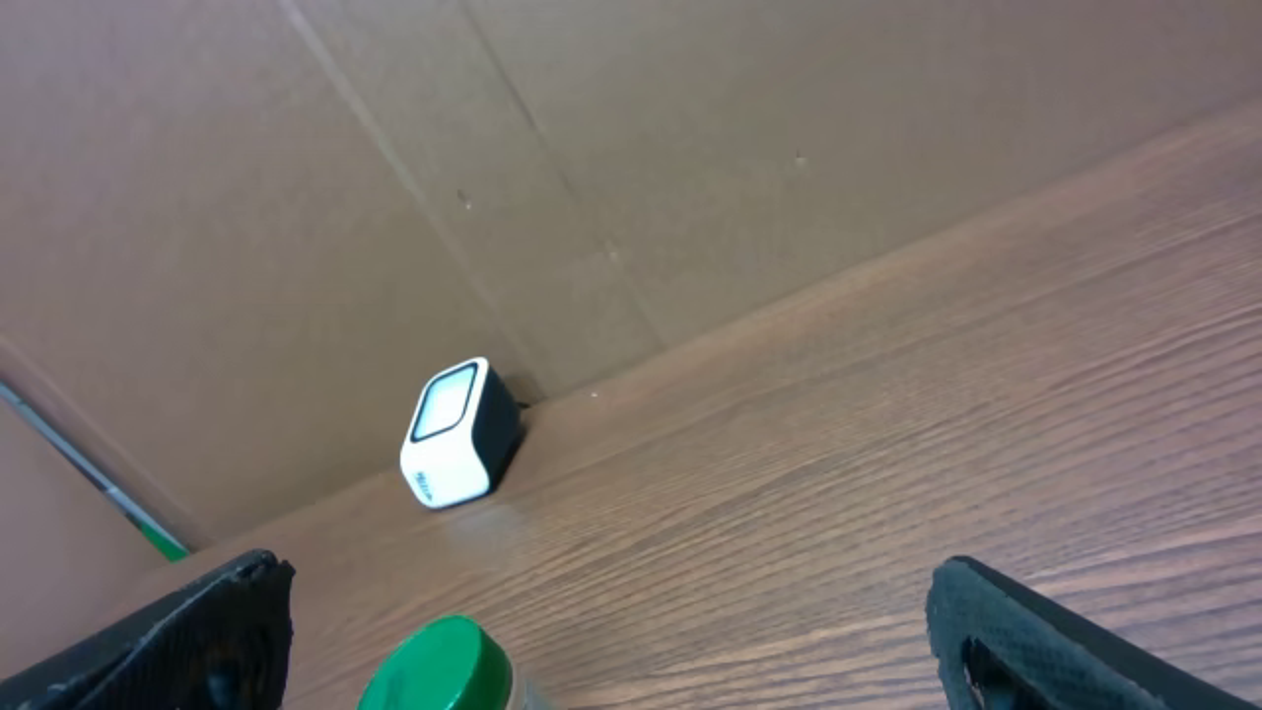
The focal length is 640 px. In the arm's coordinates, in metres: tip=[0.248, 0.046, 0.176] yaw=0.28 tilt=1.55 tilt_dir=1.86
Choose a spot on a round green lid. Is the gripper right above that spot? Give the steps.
Round green lid: at (444, 671)
Going straight down, the gripper lands: below the picture
Offset right in the picture: about -0.150 m
Offset up in the picture: about 0.116 m
Picture right, in the arm's axes = (cos(yaw), sin(yaw)) = (cos(0.28), sin(0.28)) = (0.961, 0.276)
Picture up, in the arm's axes = (-sin(yaw), cos(yaw)) = (-0.276, 0.961)
Move = offset right * picture right + offset up * picture up = -0.150 * (0.961, 0.276) + 0.116 * (-0.276, 0.961) = (-0.176, 0.070) m
Target = tip + move = (0.248, 0.046) + (-0.176, 0.070) = (0.072, 0.116) m
Length of the move = sqrt((-0.176)^2 + 0.070^2) = 0.189 m
Lined up (within 0.02 m)? 0.189 >= 0.02, so no
